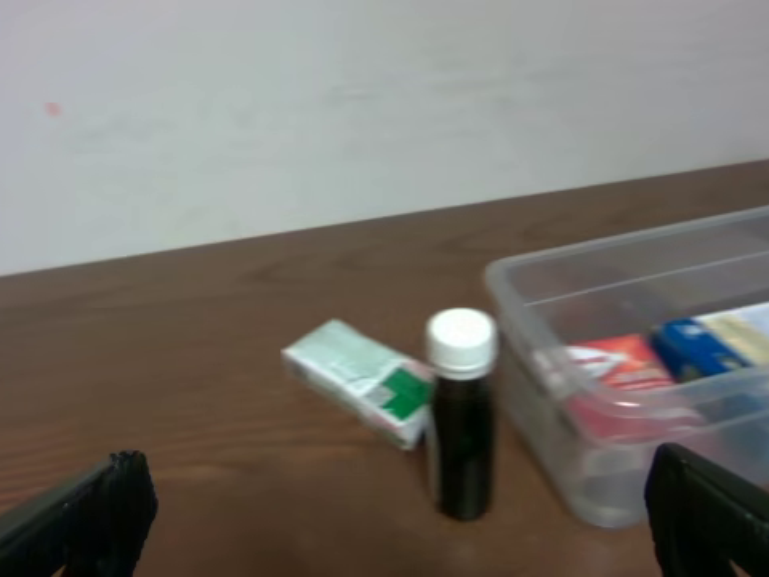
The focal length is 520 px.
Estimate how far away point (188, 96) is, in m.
0.53
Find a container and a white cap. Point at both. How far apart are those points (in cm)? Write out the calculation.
Container: pixel (598, 289), depth ~ 33.9 cm
White cap: pixel (458, 329), depth ~ 23.2 cm
Difference across the image ~ 10.7 cm
Depth difference = 33.9 - 23.2 = 10.7 cm
Distance = sqrt(difference across the image**2 + depth difference**2) = sqrt(10.7**2 + 10.7**2) = 15.1 cm
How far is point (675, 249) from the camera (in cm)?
34.4
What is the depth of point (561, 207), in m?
0.62
